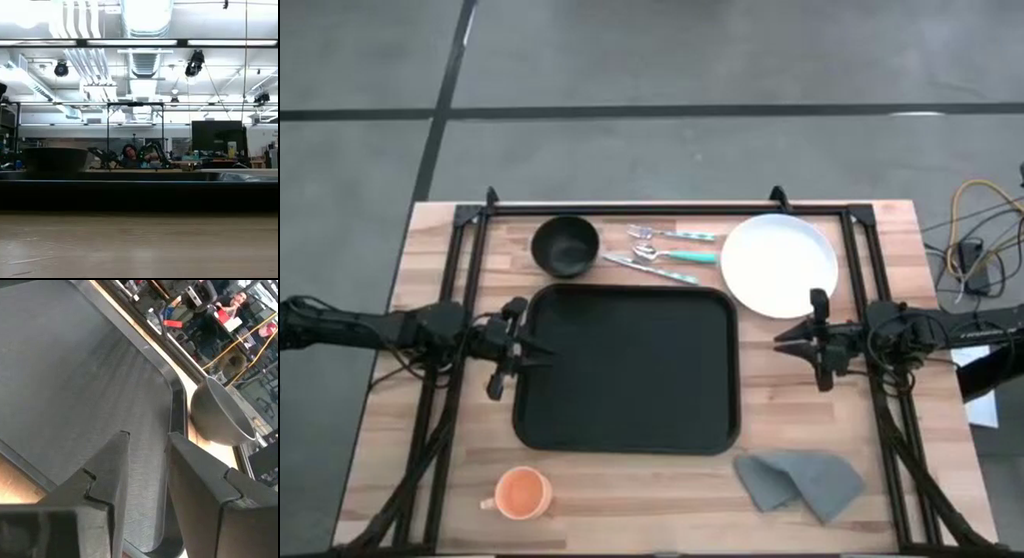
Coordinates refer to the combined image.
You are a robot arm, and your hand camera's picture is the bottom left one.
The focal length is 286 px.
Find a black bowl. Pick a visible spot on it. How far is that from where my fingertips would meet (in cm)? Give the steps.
Where the fingertips would meet: at (154, 449), depth ≈ 10.9 cm
Black bowl: at (223, 413), depth ≈ 49.7 cm
Ahead = object depth - fingertip depth = 49.7 - 10.9 = 38.8 cm
Right of the fingertips ≈ 15.8 cm
Down from the fingertips ≈ 0.4 cm
Total distance = sqrt(ahead^2 + right^2 + down^2) = sqrt(38.8^2 + 15.8^2 + 0.4^2) = 41.9 cm
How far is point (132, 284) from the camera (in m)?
0.74
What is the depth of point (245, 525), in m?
0.05
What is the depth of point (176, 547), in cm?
29.7
